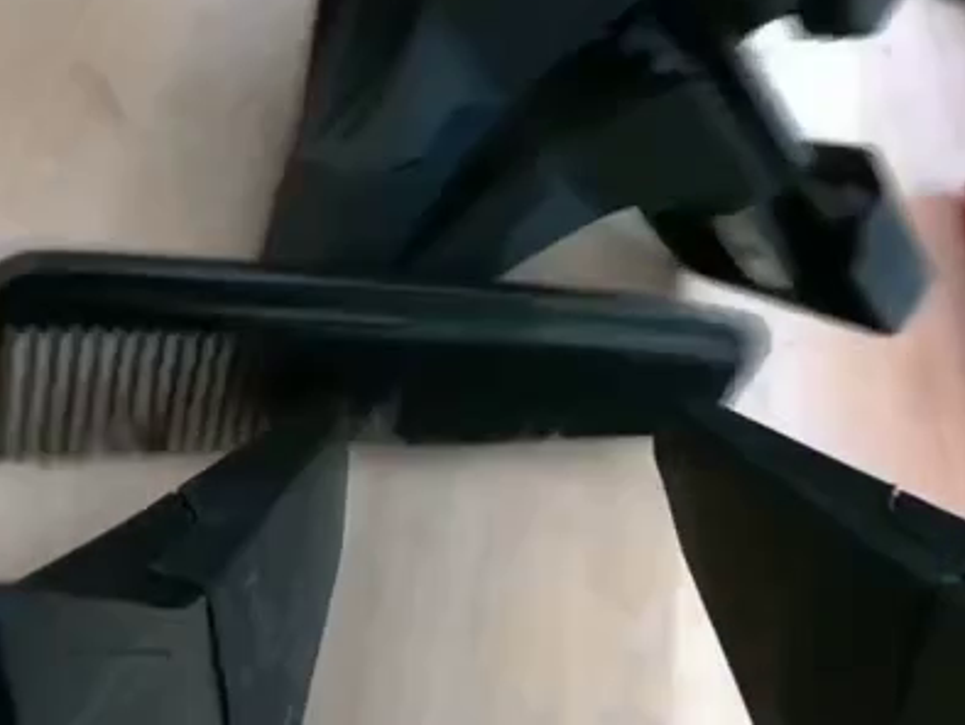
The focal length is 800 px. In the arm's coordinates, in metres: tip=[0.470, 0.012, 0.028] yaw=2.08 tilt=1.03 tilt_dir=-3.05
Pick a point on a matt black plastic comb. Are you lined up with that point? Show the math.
Matt black plastic comb: at (351, 363)
Spot straight below the gripper: (447, 458)
Offset right in the picture ≈ -0.020 m
Offset up in the picture ≈ 0.008 m
Picture right, in the arm's axes = (cos(yaw), sin(yaw)) = (cos(2.08), sin(2.08)) = (-0.487, 0.873)
Picture up, in the arm's axes = (-sin(yaw), cos(yaw)) = (-0.873, -0.487)
Move = offset right × picture right + offset up × picture up = -0.020 × (-0.487, 0.873) + 0.008 × (-0.873, -0.487) = (0.003, -0.021) m
Goal = tip + move = (0.470, 0.012) + (0.003, -0.021) = (0.473, -0.009) m
Distance to move = √(0.003² + (-0.021)²) = 0.021 m
Lined up (within 0.02 m)? 0.021 ≥ 0.02, so no
